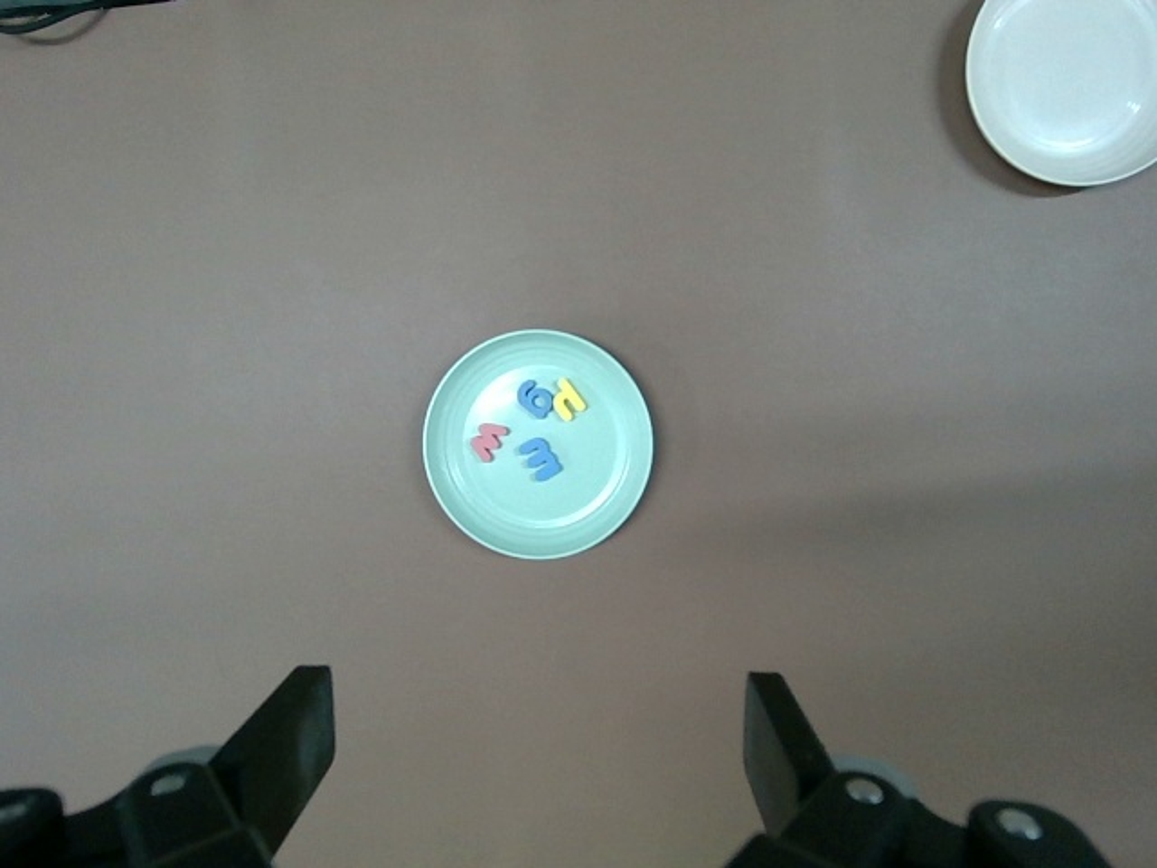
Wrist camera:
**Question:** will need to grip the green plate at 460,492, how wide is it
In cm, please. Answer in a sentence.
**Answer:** The real-world width of the green plate at 460,492 is close to 20.0 centimetres.

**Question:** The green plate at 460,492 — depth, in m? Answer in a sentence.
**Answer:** The range from the camera to the green plate at 460,492 is 0.626 metres.

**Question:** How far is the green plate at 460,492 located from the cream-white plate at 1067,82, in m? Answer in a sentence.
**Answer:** The cream-white plate at 1067,82 lies at a distance from the green plate at 460,492 of about 0.621 metres.

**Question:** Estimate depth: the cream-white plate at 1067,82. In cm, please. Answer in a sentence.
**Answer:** From the lens, the cream-white plate at 1067,82 is about 58.1 centimetres away.

